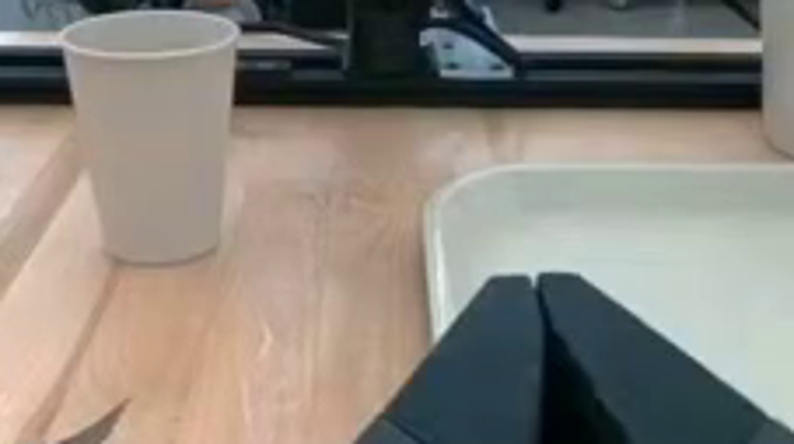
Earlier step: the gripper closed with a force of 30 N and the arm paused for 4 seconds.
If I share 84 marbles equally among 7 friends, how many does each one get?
Each friend gets 12 marbles.
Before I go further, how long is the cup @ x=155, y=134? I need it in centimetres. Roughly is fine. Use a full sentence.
In the real world, the longest dimension of the cup @ x=155, y=134 is about 12 centimetres.
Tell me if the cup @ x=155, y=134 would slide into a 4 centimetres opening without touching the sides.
No.
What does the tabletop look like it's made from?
Light-coloured wood
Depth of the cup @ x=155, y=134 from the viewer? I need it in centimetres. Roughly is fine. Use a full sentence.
From the look of it, the cup @ x=155, y=134 is 50 centimetres from the camera.
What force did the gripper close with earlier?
30 N
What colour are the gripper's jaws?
The gripper's jaws are a very dark, almost black colour.
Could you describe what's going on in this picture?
A gripper is reaching over a work surface, with a cup standing to the left and a shallow tray to the right. Part of another pale object shows at the right edge, and a dark bar runs across the back with a blurry, cluttered area behind it.
